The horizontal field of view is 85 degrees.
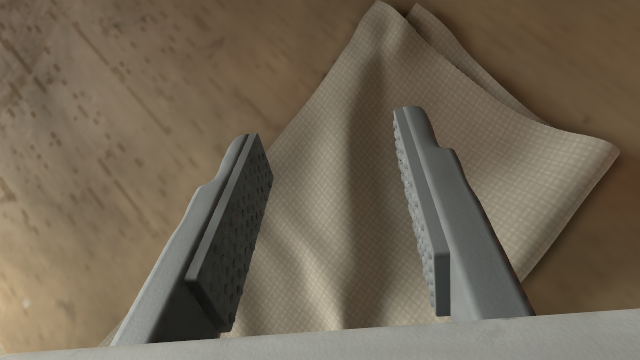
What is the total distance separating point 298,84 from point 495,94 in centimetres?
11.2

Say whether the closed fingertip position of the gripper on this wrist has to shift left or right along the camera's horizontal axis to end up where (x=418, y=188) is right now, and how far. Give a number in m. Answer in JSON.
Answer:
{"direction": "right", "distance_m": 0.020}

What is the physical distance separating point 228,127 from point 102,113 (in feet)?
0.307

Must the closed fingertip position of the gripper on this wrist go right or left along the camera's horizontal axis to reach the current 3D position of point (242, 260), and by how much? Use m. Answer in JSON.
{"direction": "left", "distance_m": 0.027}

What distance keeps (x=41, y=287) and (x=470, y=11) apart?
0.317 meters

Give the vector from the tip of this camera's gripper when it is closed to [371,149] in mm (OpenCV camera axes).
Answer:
(25, 2, 54)

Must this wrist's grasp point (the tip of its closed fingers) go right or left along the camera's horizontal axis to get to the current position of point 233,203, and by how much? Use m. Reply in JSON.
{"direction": "left", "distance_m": 0.029}

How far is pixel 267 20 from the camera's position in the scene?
22.5cm

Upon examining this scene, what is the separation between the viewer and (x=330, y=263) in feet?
0.618

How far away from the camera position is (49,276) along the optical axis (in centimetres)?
23.0

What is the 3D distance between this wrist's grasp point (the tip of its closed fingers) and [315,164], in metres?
0.059

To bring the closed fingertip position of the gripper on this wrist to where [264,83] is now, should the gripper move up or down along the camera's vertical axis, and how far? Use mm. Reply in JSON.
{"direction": "up", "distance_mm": 41}

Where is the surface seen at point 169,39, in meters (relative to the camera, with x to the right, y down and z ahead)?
(-0.102, -0.095, 0.237)

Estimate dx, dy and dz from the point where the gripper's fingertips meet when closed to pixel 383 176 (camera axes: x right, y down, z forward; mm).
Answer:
(31, 17, 51)

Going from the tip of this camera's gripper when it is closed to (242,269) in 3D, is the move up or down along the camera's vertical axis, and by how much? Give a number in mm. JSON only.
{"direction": "down", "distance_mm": 45}

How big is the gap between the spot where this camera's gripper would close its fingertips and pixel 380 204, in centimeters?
6.6

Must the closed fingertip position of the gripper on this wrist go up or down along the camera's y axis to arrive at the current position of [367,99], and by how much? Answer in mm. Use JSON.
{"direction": "up", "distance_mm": 27}

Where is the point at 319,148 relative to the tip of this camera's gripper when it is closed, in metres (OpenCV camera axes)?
(-0.004, 0.001, 0.058)

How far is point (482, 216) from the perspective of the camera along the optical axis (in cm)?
7.5

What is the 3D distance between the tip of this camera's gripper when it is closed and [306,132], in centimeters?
6.4
